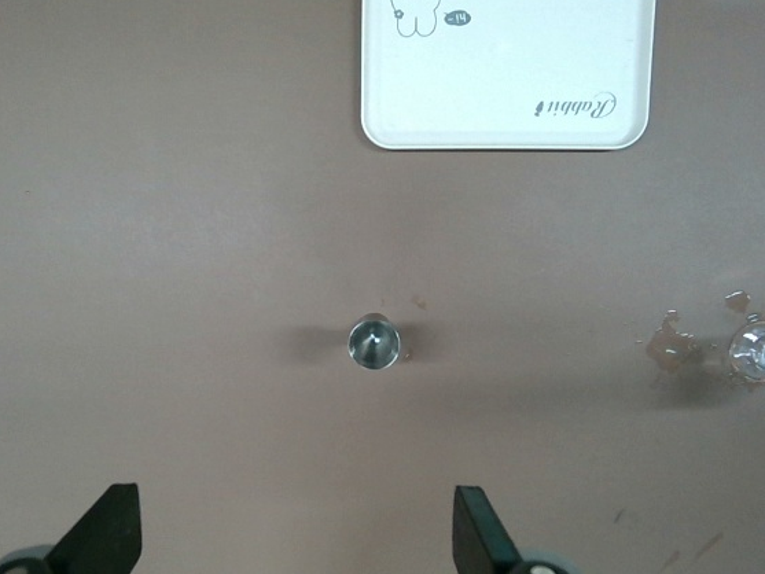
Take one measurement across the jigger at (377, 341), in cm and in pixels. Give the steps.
Physical size ≈ 5.1 cm
Opposite edges: (348, 341), (400, 341)
Size in pixels = 400 - 348 = 52 px
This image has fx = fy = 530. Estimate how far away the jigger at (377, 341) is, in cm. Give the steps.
Depth = focal length · physical size / size in pixels = 530 · 5.1 / 52 = 52.0 cm
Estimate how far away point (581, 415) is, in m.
0.611
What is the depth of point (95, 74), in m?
0.588
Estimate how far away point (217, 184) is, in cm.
59.6
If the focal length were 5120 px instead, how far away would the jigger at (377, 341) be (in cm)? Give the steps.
Depth = focal length · physical size / size in pixels = 5120 · 5.1 / 52 = 502.2 cm
